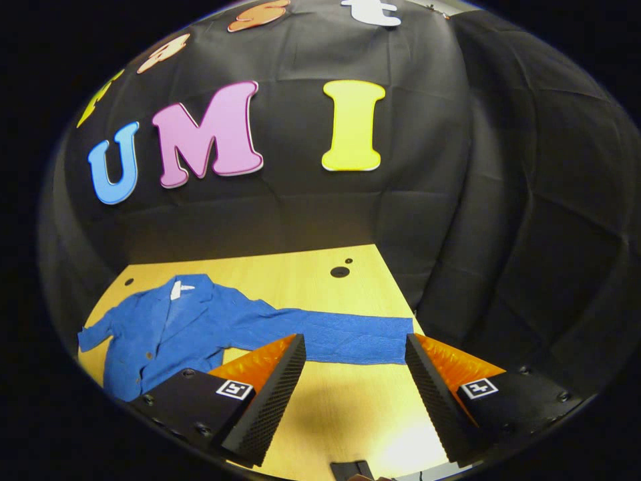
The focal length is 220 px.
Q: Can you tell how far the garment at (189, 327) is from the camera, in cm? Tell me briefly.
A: Measured from the camera, the garment at (189, 327) is 40.3 centimetres away.
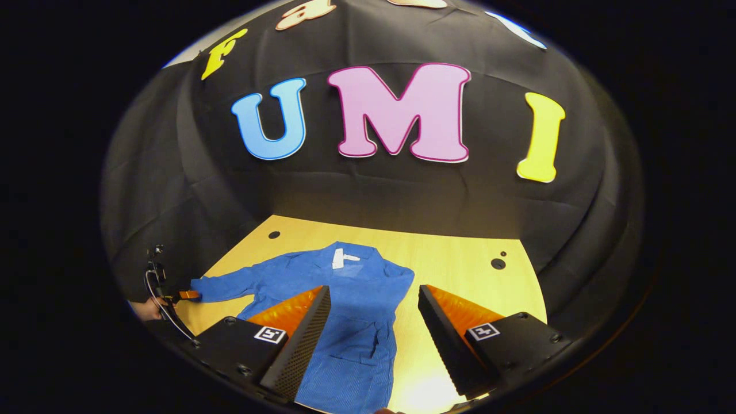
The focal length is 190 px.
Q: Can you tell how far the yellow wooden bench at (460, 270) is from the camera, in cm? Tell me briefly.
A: Measured from the camera, the yellow wooden bench at (460, 270) is 48.7 centimetres away.
